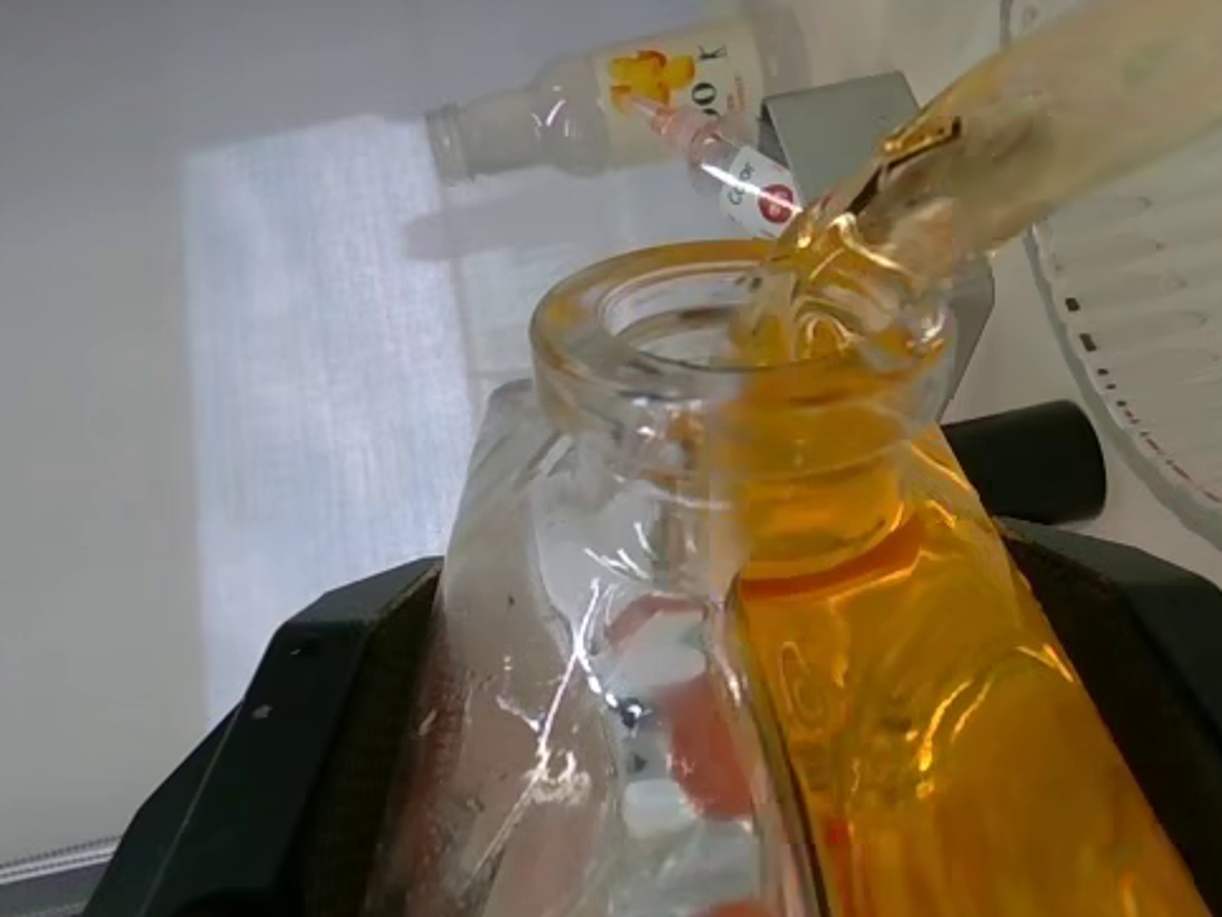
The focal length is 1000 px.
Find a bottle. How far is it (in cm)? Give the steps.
Location: (574, 125)
Edge pixels: (434, 147), (801, 64)
Apparent size = sqrt((801 - 434)^2 + (147 - 64)^2) = 376 px
True size: about 19.2 cm
Distance from the camera = focal length * true size / apparent size = 1000 * 19.2 / 376 = 51.1 cm
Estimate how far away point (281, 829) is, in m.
0.060
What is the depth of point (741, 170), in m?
0.380
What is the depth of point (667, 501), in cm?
8.0
